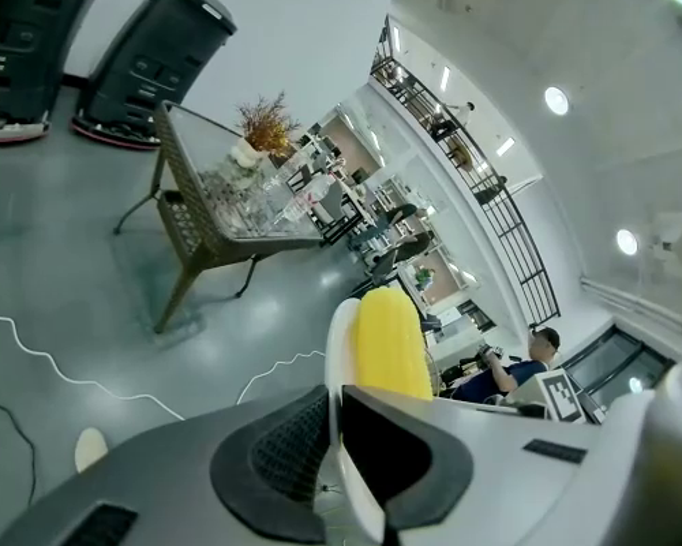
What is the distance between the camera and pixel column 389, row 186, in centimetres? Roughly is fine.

About 477 centimetres.

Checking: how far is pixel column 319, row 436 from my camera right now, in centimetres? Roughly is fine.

About 9 centimetres.

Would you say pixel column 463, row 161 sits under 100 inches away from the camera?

No.

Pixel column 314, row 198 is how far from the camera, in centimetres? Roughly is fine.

About 72 centimetres.

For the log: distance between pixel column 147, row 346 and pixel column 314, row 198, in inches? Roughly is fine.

About 35 inches.

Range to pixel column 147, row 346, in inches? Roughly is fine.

About 24 inches.

